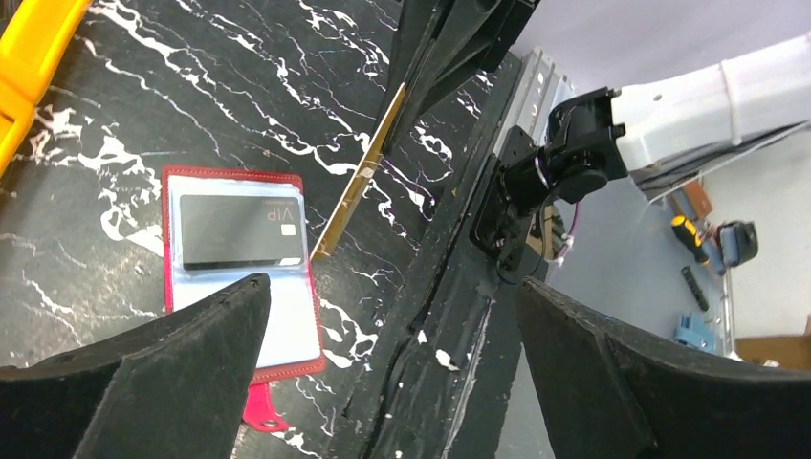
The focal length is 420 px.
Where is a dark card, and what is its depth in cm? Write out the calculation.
Position in the image: (240, 229)
Edge pixels: (182, 233), (300, 226)
Span in the image = √((300 − 182)² + (233 − 226)²) = 118 px
Actual span ≈ 8.3 cm
Depth = focal length × actual span ÷ span in the image = 420 × 8.3 ÷ 118 = 29.5 cm
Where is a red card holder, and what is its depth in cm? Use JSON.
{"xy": [260, 416], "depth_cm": 28.0}
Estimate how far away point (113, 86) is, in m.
0.30
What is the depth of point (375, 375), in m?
0.34
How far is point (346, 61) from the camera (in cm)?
42.8
